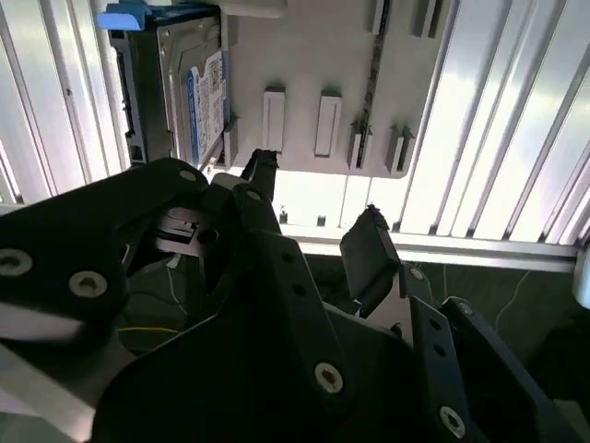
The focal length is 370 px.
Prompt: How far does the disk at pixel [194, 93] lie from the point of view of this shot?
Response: Roughly 21 cm

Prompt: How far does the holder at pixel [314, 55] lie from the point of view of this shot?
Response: Roughly 29 cm

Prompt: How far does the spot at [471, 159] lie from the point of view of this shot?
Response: Roughly 34 cm

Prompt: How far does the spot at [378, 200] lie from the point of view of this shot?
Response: Roughly 37 cm

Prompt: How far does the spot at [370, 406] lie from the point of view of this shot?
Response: Roughly 7 cm

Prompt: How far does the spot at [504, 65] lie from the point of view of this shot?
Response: Roughly 30 cm

